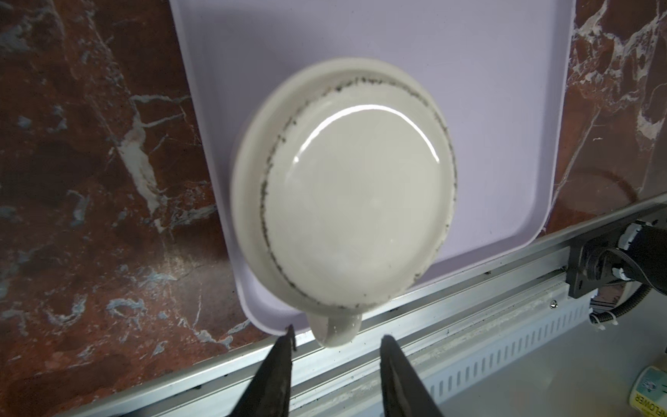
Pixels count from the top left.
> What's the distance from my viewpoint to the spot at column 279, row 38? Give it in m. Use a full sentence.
In camera coordinates, the spot at column 279, row 38 has a depth of 0.134 m.
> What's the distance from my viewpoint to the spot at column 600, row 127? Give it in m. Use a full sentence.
In camera coordinates, the spot at column 600, row 127 has a depth of 0.261 m.
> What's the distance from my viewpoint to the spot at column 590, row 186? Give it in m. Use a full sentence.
In camera coordinates, the spot at column 590, row 186 has a depth of 0.276 m.
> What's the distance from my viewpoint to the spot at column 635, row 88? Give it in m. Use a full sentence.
In camera coordinates, the spot at column 635, row 88 has a depth of 0.268 m.
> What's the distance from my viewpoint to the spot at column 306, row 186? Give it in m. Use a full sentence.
In camera coordinates, the spot at column 306, row 186 has a depth of 0.073 m.
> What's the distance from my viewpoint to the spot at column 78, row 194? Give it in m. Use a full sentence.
In camera coordinates, the spot at column 78, row 194 has a depth of 0.122 m.
